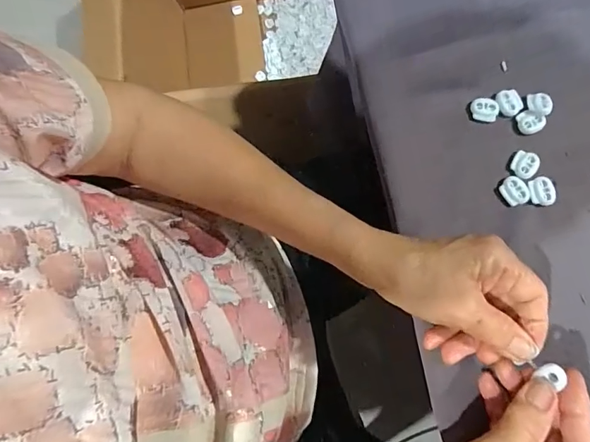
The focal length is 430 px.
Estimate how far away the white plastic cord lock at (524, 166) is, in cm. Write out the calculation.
Endpoints: (508, 165), (540, 165)
True size ≈ 2.5 cm
Size in the image = 540 - 508 = 32 px
Depth = focal length · true size / size in the image = 430 · 2.5 / 32 = 33.6 cm
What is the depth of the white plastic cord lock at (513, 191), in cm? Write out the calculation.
Endpoints: (498, 191), (529, 191)
True size ≈ 2.4 cm
Size in the image = 529 - 498 = 31 px
Depth = focal length · true size / size in the image = 430 · 2.4 / 31 = 33.3 cm
